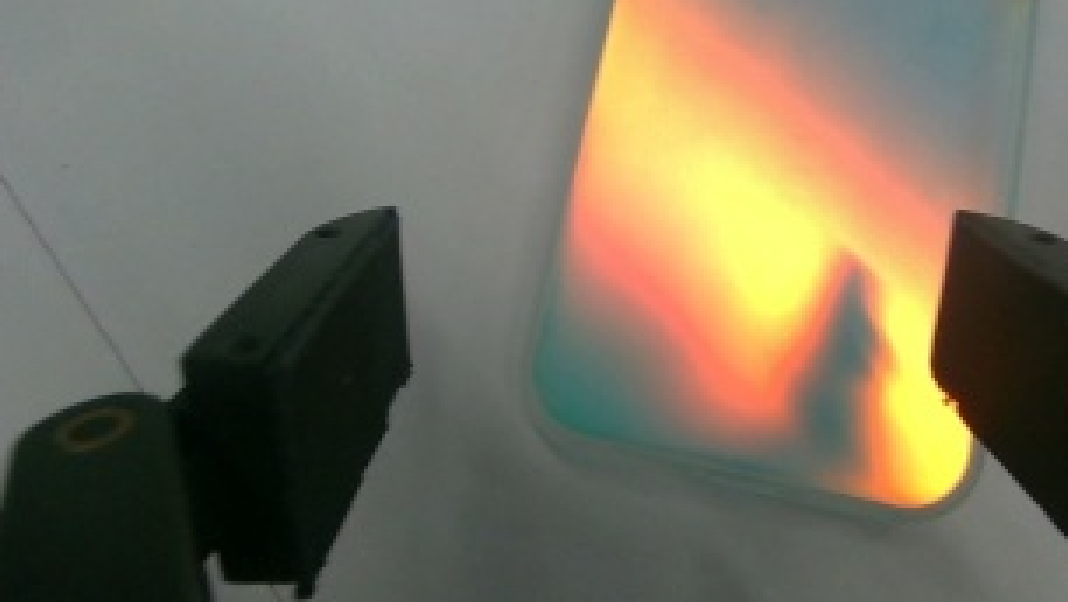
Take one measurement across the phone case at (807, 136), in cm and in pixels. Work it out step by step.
Actual span ≈ 7.7 cm
Edges: (591, 104), (1017, 168)
Apparent span = √((1017 − 591)² + (168 − 104)²) = 431 px
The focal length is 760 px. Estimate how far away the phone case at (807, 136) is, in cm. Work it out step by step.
Depth = focal length × actual span / apparent span = 760 × 7.7 / 431 = 13.6 cm
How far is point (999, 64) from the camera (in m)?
0.140
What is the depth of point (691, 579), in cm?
12.2
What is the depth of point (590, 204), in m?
0.136
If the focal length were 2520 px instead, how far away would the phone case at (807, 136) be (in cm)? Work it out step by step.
Depth = focal length × actual span / apparent span = 2520 × 7.7 / 431 = 45.0 cm
